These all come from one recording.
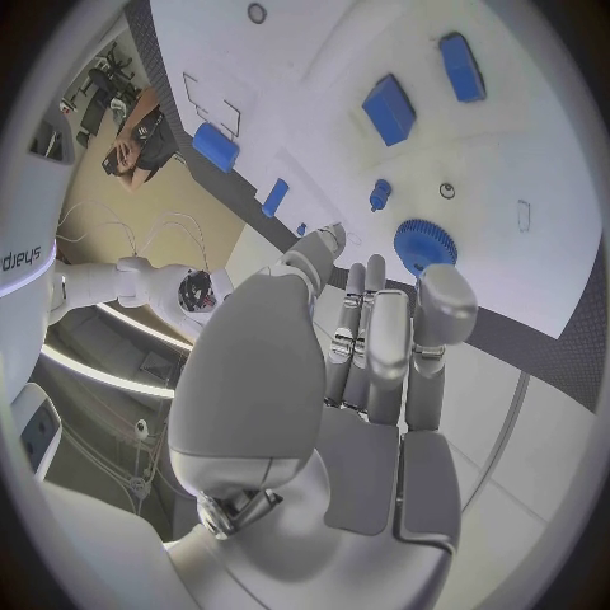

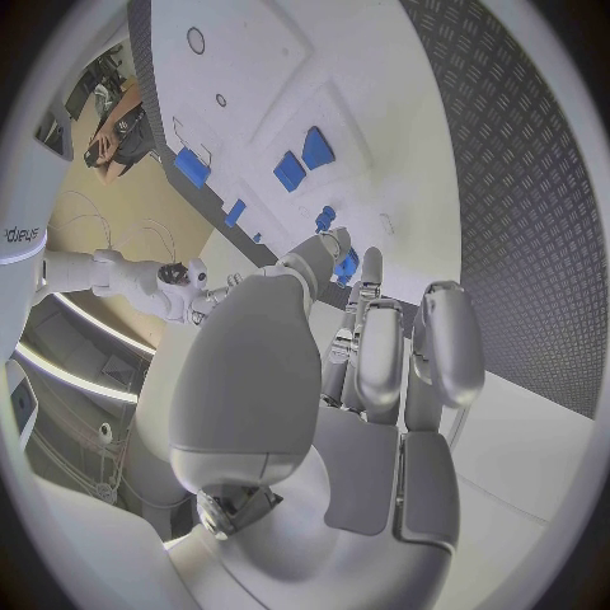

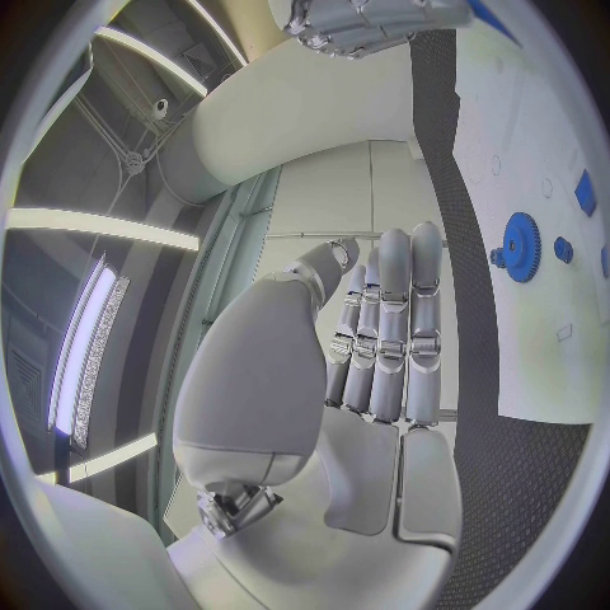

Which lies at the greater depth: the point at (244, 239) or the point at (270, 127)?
The point at (244, 239).
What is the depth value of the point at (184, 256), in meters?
1.457 m.
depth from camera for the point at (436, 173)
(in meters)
0.324 m.
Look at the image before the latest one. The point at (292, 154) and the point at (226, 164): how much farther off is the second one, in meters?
0.075 m.
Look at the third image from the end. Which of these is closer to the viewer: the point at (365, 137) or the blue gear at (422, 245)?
The point at (365, 137).
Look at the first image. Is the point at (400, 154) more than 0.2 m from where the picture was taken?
Nope.
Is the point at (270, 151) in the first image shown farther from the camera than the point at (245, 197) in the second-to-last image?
Nope.
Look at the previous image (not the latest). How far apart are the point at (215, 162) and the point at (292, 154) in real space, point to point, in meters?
0.170 m.
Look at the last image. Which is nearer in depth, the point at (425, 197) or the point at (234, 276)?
The point at (425, 197).
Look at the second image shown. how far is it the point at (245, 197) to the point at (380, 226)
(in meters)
0.189 m.
